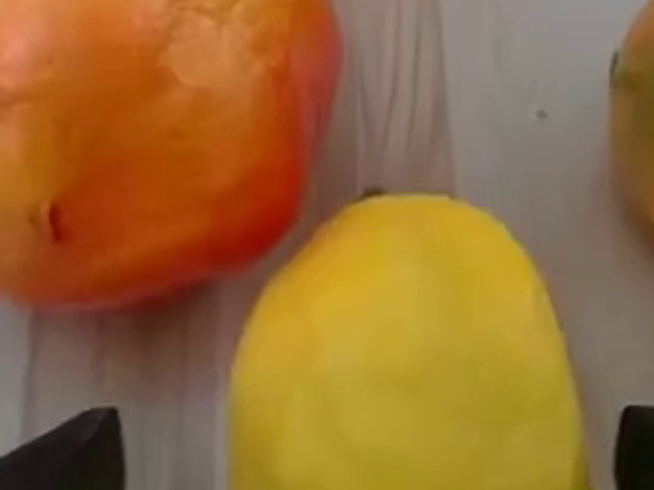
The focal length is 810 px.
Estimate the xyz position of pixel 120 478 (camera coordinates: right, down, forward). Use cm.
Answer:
(-2.7, 3.1, 10.3)

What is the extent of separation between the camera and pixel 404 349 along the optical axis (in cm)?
9.4

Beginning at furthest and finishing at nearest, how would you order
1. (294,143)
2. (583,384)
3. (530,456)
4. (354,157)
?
1. (354,157)
2. (583,384)
3. (294,143)
4. (530,456)

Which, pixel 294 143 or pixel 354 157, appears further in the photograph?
pixel 354 157

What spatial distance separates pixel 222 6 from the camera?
4.12 inches

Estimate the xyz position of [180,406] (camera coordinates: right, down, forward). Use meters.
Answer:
(-0.025, 0.028, 0.136)

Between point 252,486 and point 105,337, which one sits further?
point 105,337

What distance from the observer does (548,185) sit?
0.15 meters

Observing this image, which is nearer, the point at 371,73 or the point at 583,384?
the point at 583,384

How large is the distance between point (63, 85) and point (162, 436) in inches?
2.51

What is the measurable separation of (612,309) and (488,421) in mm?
60

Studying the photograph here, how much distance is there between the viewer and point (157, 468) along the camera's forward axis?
0.13 meters

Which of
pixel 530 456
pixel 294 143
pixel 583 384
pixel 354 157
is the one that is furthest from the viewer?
pixel 354 157

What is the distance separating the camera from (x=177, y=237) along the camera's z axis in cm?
11.0

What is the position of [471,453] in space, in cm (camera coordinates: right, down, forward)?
(1.6, 2.4, 9.0)

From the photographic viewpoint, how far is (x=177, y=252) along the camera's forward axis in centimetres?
11.2

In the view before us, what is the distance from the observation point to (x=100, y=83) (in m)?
0.10

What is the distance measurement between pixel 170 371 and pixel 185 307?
0.040 feet

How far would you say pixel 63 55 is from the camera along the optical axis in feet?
0.32

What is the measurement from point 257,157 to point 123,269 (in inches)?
0.95

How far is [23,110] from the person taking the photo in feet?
0.32
